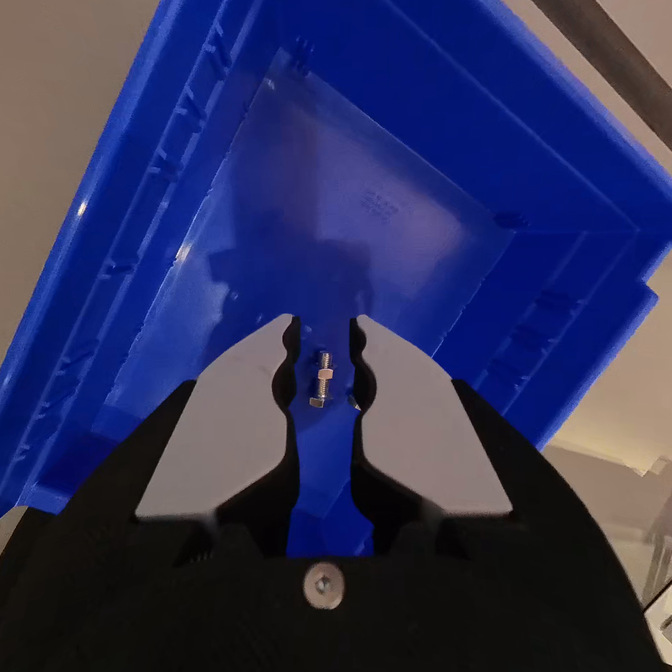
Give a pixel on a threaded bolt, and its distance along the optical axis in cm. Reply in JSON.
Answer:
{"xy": [322, 380], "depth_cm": 23.5}

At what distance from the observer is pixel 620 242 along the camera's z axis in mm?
178

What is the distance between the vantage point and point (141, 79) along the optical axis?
0.104 m

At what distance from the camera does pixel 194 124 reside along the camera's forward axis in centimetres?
14.5

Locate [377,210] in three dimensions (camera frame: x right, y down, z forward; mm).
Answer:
(26, -80, 224)

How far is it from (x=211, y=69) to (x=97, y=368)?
6.03 inches

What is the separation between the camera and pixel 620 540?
1.329 ft

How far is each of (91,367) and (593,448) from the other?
0.389m

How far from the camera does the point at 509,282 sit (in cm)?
22.9

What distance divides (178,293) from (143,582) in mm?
189

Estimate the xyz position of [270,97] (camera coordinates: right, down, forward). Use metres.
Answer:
(-0.036, -0.132, 0.196)

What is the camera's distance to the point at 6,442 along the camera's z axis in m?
0.140

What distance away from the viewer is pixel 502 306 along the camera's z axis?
0.740 feet

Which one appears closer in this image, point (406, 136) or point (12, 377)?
point (12, 377)

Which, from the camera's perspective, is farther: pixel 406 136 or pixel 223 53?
pixel 406 136

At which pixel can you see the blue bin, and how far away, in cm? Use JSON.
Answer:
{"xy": [433, 68], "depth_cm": 14.7}

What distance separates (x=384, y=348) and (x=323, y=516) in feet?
0.748

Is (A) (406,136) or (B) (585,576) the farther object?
(A) (406,136)

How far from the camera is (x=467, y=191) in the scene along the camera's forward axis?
0.229 m
